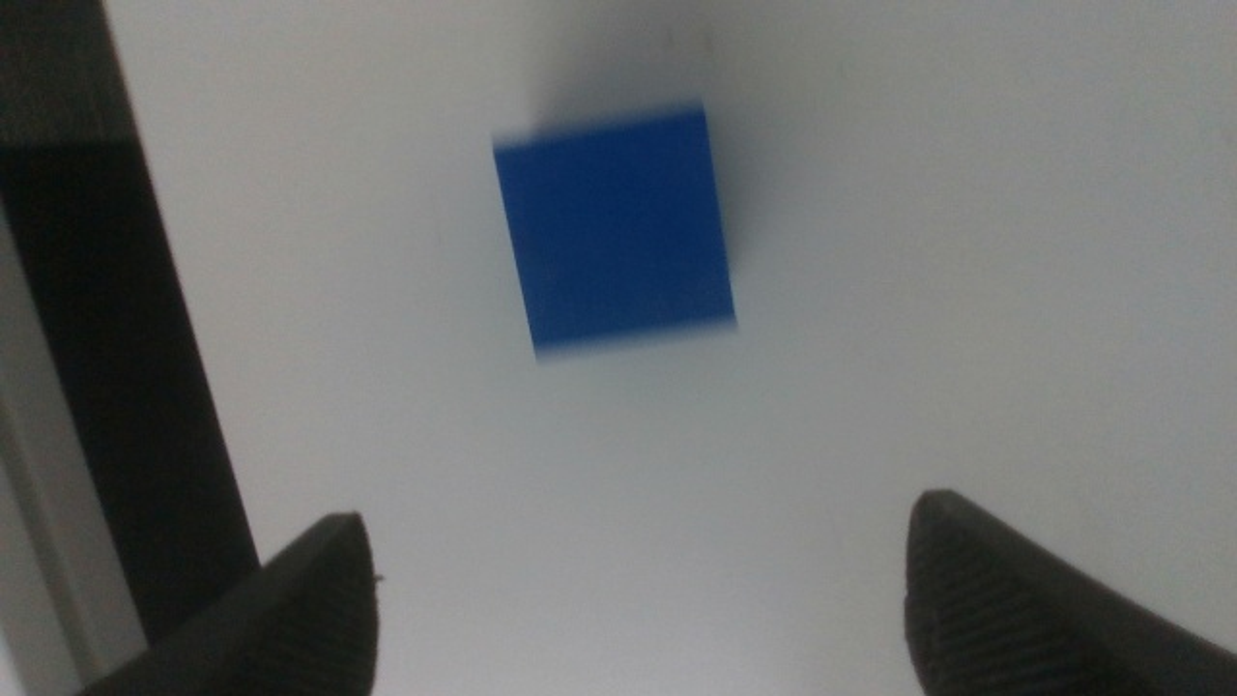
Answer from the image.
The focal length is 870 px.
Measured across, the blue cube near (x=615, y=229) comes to 4.7cm.
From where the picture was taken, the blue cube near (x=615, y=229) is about 19.9cm away.
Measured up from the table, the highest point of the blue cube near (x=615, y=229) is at 5.2cm.
